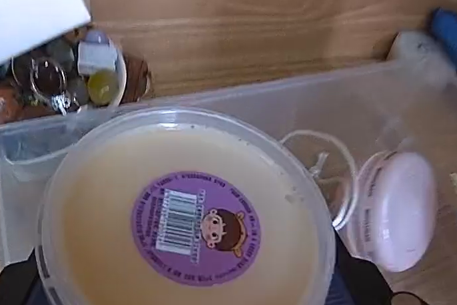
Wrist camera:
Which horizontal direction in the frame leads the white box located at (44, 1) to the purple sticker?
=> right
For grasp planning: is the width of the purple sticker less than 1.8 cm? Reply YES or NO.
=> NO
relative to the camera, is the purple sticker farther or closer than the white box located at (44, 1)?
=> closer
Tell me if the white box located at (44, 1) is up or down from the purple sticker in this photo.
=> up
